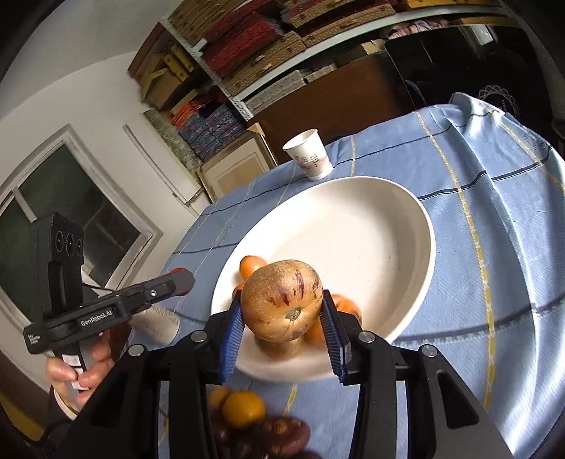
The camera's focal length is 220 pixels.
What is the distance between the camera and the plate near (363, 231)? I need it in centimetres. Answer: I'd say 23.3 centimetres.
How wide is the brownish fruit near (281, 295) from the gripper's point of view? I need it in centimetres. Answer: It's about 3.9 centimetres across.
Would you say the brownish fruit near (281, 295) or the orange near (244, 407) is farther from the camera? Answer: The orange, it's more distant.
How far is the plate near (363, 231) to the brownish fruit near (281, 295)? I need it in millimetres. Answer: 169 millimetres
